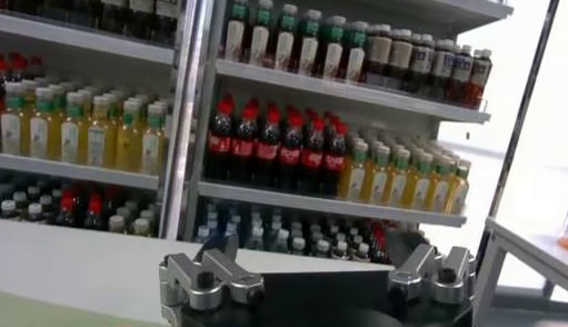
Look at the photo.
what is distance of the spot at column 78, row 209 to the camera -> 44.3in
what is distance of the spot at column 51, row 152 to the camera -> 42.0in
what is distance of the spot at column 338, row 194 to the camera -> 46.9in
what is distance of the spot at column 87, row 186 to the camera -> 48.2in
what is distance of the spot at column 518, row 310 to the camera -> 85.1in
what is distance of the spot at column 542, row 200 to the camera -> 74.0in
